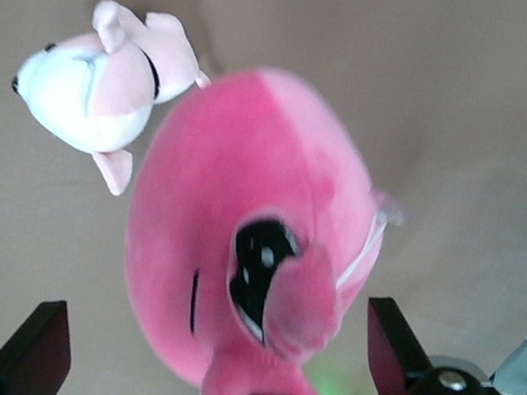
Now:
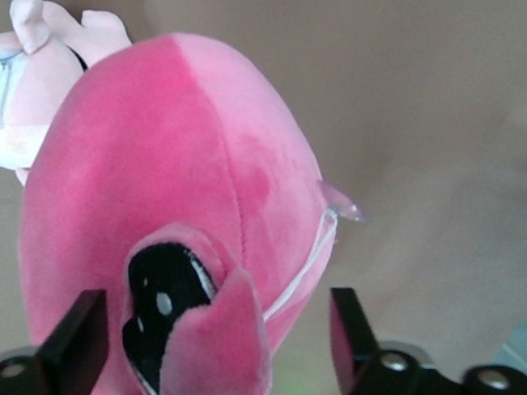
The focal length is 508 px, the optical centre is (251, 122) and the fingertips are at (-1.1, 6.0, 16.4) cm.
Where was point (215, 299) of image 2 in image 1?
[304, 255]
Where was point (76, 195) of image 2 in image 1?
[186, 189]
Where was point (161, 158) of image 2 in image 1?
[253, 163]
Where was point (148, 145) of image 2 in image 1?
[243, 154]
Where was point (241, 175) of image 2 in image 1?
[313, 179]
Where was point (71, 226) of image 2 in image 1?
[181, 212]
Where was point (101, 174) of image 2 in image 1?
[206, 174]
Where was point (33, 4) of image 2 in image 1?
[114, 11]
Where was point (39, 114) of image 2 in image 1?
[117, 105]
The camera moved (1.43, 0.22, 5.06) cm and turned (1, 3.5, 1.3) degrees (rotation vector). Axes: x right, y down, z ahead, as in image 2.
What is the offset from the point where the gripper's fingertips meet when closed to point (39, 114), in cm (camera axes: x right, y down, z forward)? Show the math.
Same point in image 1: (117, 105)
Lens distortion: small
Without the rotation = (117, 105) rotated by (-1, -3.5, -1.3) degrees = (83, 117)
Disparity in x = 83 - 39 = 44 px
Pixels from centre = 83 - 251 = -168 px
Depth = (focal length · move right - pixels from centre · move ahead) / disparity = (508 · 1.43 - (-168) · 5.06) / 44 = (726.44 - (-850.08)) / 44 = 1576.52 / 44 = 35.8 cm
Right of the camera = (x - centre x) · depth / focal length = (39 - 251) · 35.8 / 508 = -14.9 cm
Down from the camera = (y - centre y) · depth / focal length = (114 - 122) · 35.8 / 508 = -0.6 cm
From the fingertips = (right, down, depth) - fingertips = (-14.9, -0.6, 35.8) - (-1.1, 6.0, 16.4) = (-13.8, -6.6, 19.4) cm
Would closing now pinch that exact spot? no
